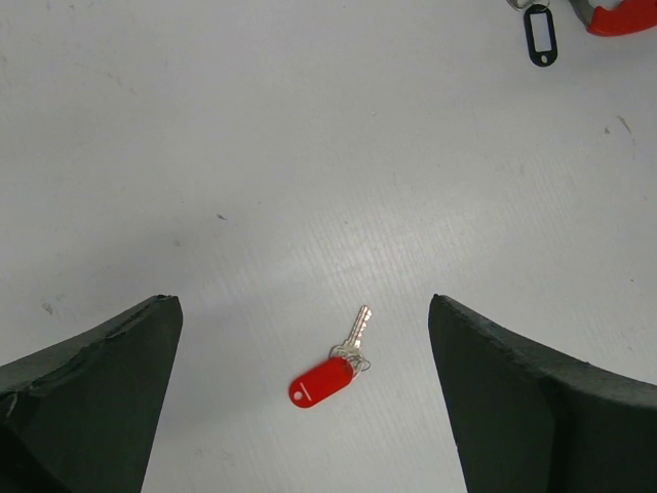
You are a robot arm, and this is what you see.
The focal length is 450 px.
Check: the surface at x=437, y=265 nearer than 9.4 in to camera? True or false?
False.

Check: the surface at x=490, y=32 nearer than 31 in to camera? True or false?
True.

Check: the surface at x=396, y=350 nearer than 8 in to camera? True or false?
False.

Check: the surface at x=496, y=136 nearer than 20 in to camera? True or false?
True.

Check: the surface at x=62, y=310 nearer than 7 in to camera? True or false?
False.

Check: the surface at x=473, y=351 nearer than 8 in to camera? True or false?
True.

